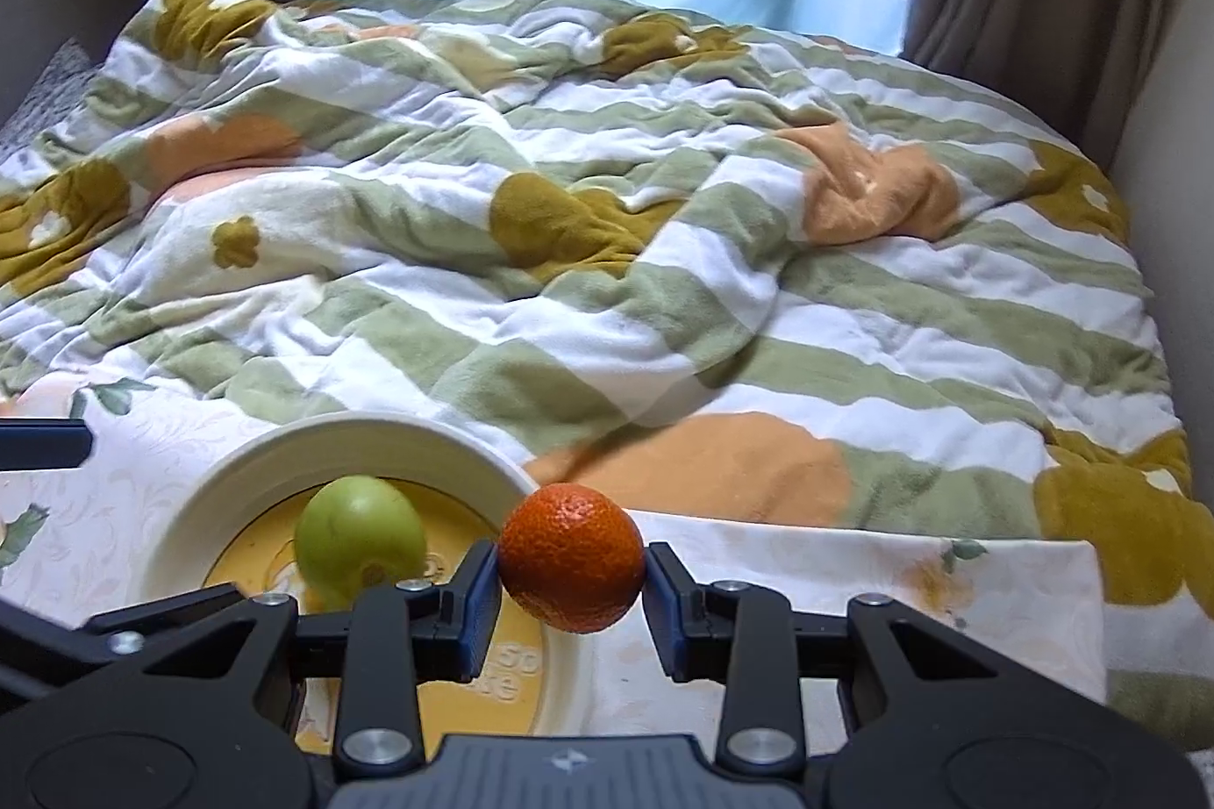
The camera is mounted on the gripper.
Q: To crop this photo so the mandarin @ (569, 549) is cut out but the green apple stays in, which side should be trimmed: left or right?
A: right
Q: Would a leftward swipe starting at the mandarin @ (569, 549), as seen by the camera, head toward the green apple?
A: yes
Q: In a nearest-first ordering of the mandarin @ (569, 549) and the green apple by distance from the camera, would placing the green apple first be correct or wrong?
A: wrong
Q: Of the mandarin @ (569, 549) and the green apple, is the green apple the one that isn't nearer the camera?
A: yes
